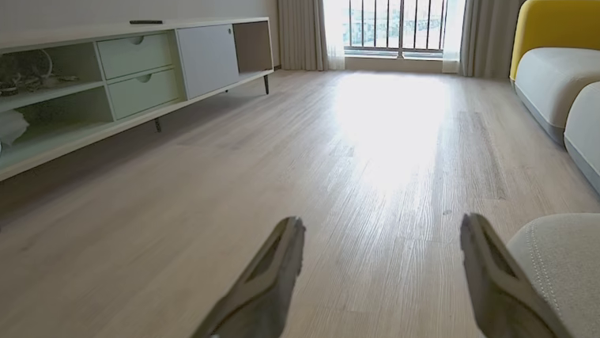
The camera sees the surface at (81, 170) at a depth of 1.7 metres.
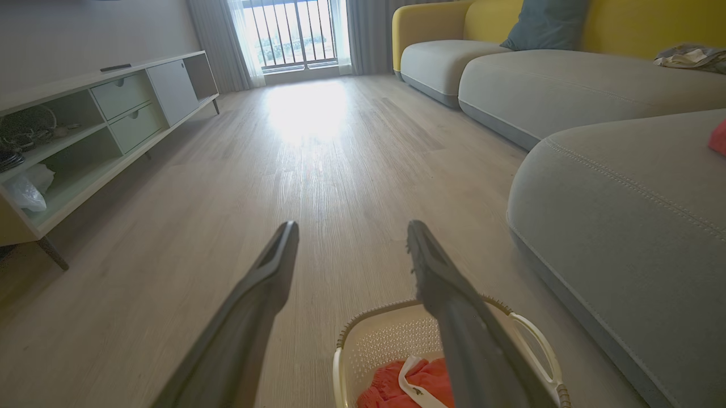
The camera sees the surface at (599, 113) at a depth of 0.8 metres.
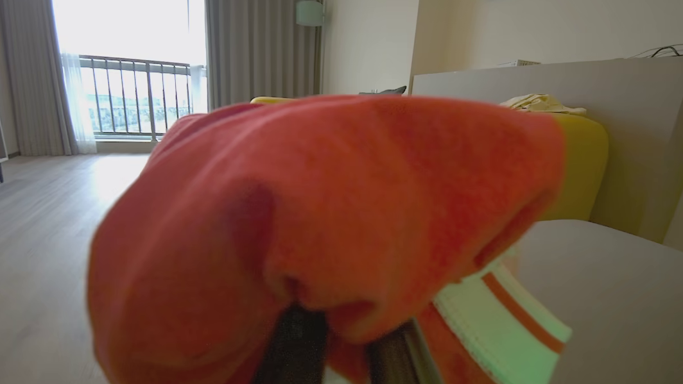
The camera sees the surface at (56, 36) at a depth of 2.6 metres.
